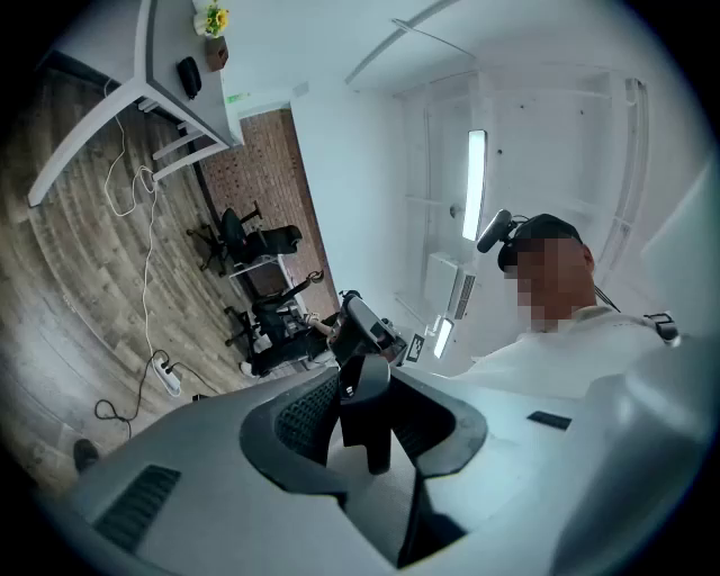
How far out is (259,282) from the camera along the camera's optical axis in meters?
2.385

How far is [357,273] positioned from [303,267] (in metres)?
0.985

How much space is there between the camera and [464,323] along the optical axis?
282.0cm

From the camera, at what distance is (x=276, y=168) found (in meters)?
1.874

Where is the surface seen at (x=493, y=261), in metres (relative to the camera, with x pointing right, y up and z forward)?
(1.866, 0.355, 1.960)

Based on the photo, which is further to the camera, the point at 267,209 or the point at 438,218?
the point at 438,218

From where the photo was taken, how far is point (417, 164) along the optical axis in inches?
86.50

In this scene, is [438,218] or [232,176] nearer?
[232,176]

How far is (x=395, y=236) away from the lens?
3041 millimetres

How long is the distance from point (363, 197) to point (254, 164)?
161.1 centimetres

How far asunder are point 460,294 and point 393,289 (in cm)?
179.7

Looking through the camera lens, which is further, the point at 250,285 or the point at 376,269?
the point at 376,269

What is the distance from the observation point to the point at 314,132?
168.3 cm

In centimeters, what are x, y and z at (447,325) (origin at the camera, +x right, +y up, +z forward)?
(152.7, -65.3, 265.9)

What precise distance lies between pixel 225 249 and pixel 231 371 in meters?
1.356

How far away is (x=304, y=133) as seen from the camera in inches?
64.96

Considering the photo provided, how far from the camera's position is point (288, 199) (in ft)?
7.134
